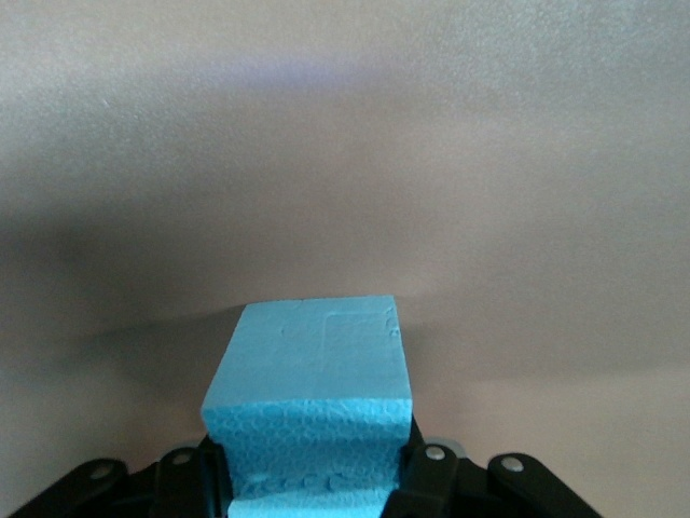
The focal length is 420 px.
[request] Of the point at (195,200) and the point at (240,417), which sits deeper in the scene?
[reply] the point at (195,200)
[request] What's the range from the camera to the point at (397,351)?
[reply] 12.9 centimetres
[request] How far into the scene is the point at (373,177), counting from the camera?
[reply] 14.7 centimetres
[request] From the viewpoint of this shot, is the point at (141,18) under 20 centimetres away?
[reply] yes
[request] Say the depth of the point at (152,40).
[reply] 13.2 centimetres
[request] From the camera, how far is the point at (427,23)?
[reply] 12.7 centimetres
